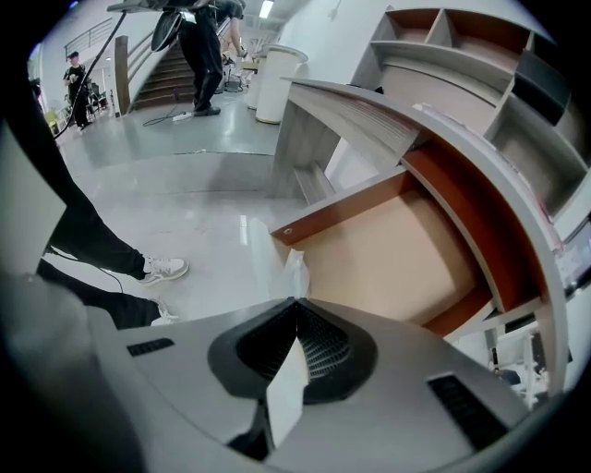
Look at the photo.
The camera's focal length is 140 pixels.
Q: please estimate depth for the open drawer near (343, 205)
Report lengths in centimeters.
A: 18 cm.
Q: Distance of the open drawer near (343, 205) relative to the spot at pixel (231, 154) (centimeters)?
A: 81 cm.
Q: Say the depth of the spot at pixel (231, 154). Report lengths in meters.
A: 0.71 m.
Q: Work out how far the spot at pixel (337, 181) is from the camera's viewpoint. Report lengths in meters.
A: 0.86 m.
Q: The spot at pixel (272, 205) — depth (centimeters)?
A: 93 cm.
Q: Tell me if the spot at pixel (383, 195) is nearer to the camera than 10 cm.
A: No.
